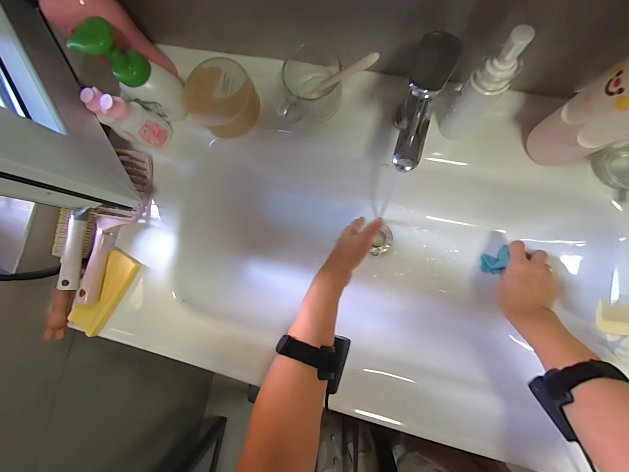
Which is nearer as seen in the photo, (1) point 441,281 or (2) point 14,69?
(2) point 14,69

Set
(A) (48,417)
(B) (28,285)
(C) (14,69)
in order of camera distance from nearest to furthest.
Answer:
(C) (14,69) → (B) (28,285) → (A) (48,417)

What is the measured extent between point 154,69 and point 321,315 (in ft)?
1.359

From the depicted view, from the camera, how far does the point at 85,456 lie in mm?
661

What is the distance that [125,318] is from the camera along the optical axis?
0.458 metres

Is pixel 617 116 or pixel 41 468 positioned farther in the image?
pixel 41 468

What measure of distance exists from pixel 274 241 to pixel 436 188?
0.318 meters

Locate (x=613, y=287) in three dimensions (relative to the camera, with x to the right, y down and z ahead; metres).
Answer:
(0.420, 0.073, 0.401)

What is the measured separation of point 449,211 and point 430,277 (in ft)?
0.417

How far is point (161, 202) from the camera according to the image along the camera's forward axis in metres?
0.474

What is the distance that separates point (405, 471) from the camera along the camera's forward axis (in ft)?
1.383

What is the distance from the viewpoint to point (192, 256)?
48.2cm

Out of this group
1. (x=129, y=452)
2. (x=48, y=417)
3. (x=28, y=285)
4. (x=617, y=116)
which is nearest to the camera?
(x=617, y=116)

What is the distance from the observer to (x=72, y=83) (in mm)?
416

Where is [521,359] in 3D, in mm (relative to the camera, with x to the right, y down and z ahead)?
(322, 192, 442)

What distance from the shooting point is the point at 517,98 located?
16.08 inches

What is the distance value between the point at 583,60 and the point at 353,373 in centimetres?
55.7

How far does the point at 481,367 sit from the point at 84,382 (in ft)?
2.570

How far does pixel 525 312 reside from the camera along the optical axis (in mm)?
388

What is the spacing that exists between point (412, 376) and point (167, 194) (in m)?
0.504

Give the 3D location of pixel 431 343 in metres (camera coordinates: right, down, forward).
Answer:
(0.200, 0.184, 0.486)

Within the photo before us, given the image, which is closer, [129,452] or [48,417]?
[48,417]

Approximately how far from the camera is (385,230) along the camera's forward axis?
550mm
